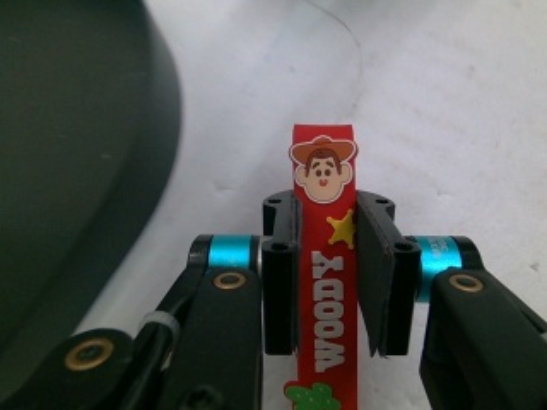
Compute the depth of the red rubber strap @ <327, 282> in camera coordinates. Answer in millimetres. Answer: 86
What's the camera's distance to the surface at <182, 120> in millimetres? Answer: 137
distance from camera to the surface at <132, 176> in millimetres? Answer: 114
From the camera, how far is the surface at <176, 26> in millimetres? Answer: 147
